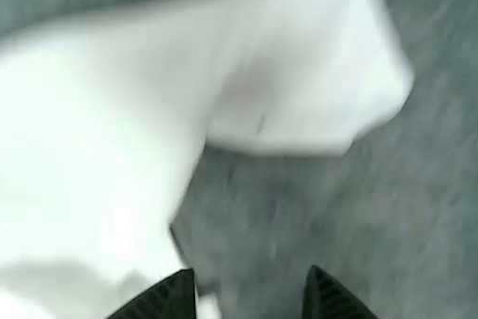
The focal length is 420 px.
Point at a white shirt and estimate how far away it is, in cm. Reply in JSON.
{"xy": [62, 170], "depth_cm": 23.0}
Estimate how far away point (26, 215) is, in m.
0.233
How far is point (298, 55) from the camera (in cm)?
21.7
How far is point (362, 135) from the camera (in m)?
0.223
